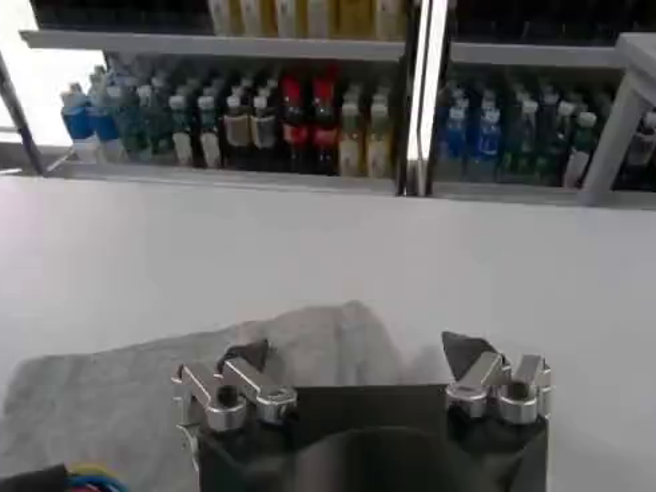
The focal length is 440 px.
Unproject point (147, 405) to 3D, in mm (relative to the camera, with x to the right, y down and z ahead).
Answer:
(-81, 71, 199)

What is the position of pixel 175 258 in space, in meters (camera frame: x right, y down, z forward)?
(-0.095, 0.008, 0.281)

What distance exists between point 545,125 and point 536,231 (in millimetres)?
840

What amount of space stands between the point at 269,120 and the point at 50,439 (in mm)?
982

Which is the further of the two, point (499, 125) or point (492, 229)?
point (499, 125)

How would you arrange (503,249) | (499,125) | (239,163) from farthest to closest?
(239,163), (499,125), (503,249)

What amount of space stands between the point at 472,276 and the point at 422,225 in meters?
0.057

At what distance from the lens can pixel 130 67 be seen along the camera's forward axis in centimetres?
129.5

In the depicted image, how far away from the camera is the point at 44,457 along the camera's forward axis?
182mm

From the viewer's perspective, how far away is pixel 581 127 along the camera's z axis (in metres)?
0.992

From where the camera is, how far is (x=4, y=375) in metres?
0.215

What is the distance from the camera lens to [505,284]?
25.8 cm

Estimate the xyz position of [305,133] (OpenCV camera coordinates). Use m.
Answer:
(-0.054, -0.277, 1.097)

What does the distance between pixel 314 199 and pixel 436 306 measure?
13.0 centimetres

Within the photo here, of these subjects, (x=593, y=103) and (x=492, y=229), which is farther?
(x=593, y=103)

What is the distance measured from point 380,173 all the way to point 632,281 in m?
0.894

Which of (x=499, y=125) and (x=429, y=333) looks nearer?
(x=429, y=333)

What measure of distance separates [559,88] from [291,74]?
0.679 metres

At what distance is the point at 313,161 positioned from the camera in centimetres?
114.5

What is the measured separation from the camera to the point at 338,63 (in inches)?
45.60

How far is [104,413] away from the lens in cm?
19.7

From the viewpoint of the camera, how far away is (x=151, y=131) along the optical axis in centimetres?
116.1

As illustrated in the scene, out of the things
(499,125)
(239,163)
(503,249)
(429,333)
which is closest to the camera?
(429,333)
